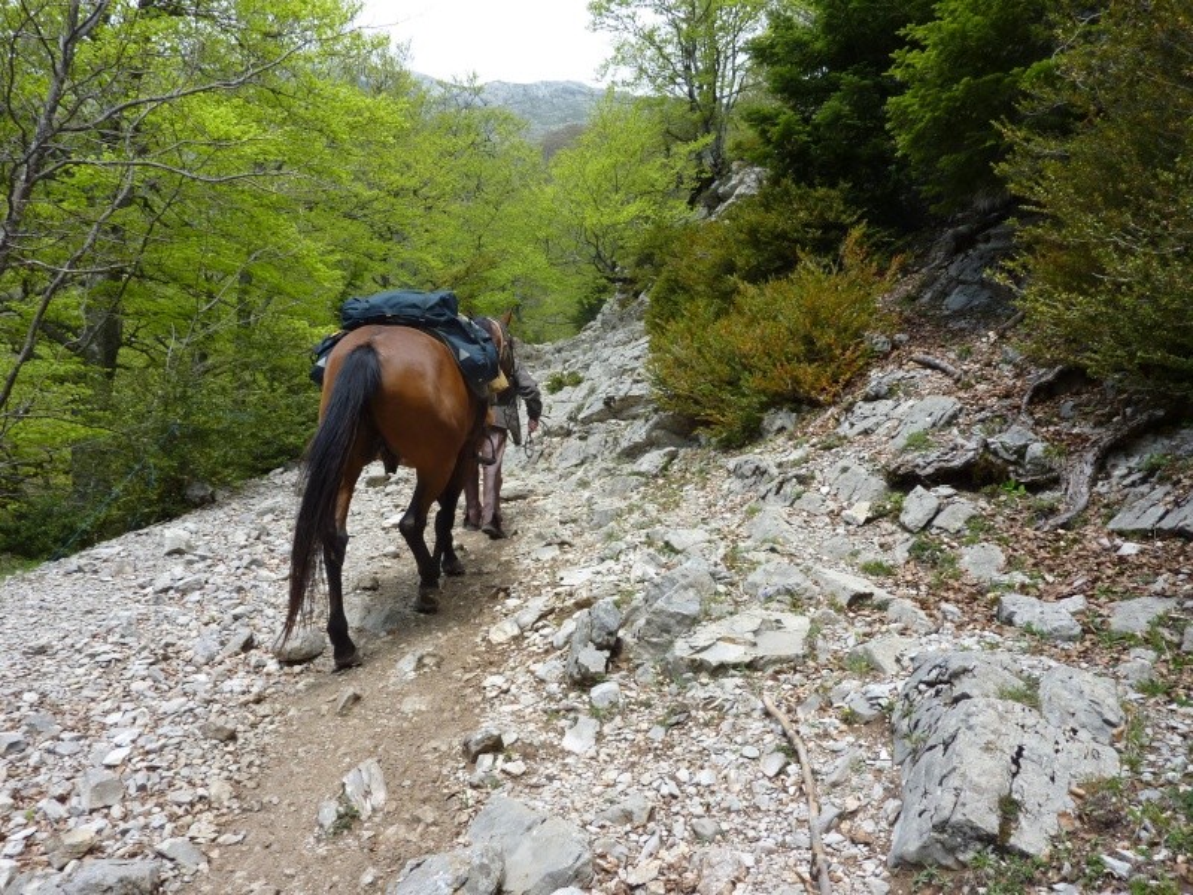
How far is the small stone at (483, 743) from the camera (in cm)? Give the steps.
Endpoints: (462, 752), (502, 735)
Physical size ≈ 22.4 cm
Size in the image = √((502 − 462)² + (752 − 735)²) = 43 px
Focal length ≈ 640 px
Depth = focal length × physical size / size in the image = 640 × 22.4 / 43 = 333.4 cm
